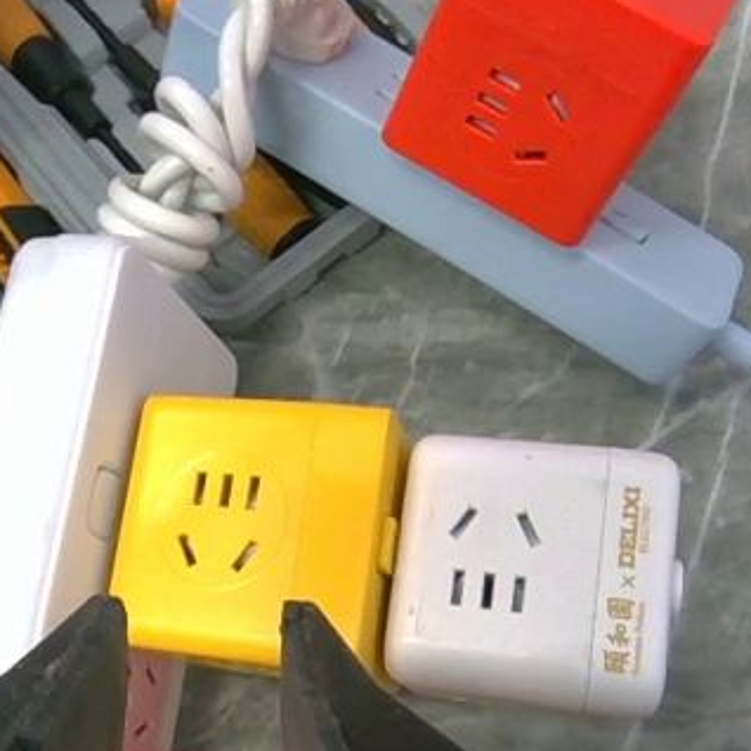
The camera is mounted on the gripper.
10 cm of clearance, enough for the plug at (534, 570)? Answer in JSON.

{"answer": true}

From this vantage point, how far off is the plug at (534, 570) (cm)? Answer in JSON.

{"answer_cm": 21.6}

